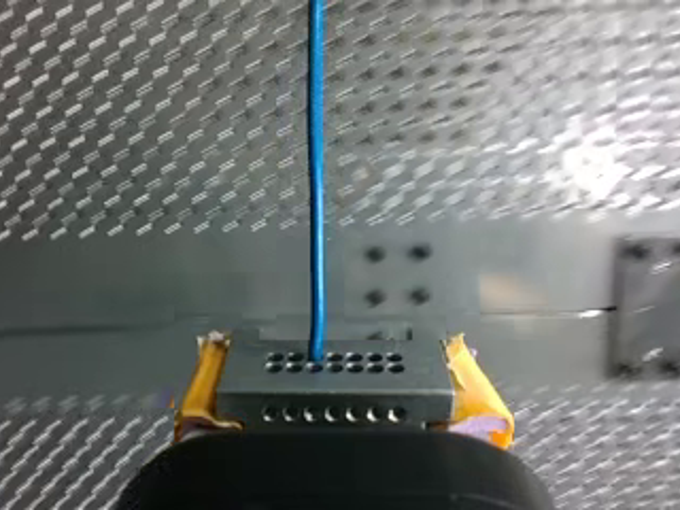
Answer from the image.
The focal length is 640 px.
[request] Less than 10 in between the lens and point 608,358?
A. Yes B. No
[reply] B
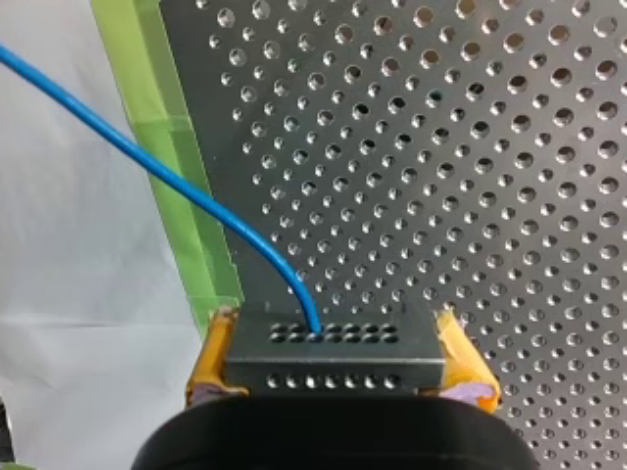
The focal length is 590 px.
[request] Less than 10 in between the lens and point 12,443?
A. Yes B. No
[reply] B
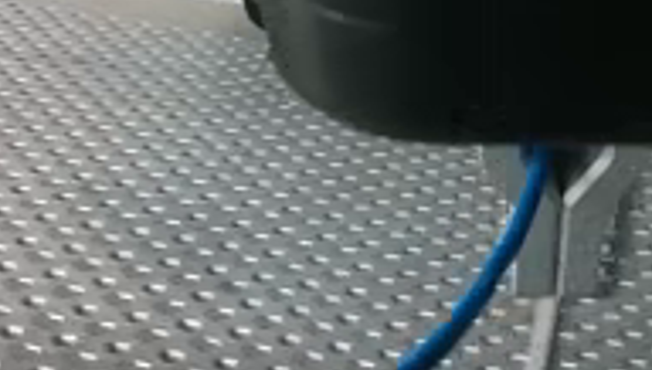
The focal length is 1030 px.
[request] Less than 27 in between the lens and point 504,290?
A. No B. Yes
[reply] B
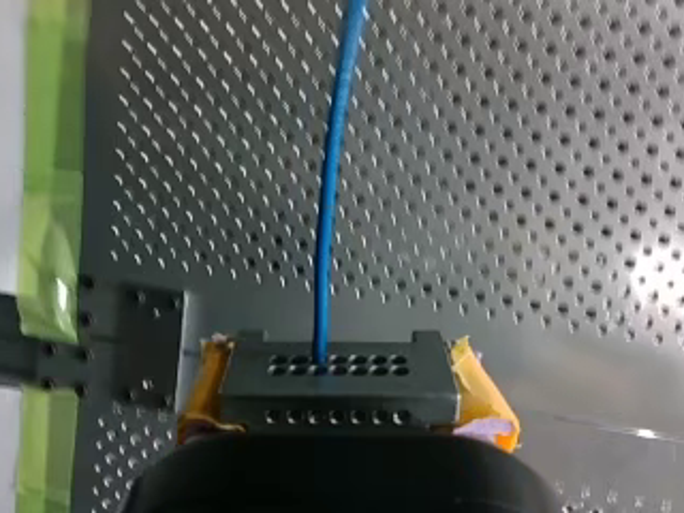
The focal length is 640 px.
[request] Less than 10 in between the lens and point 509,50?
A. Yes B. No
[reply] B
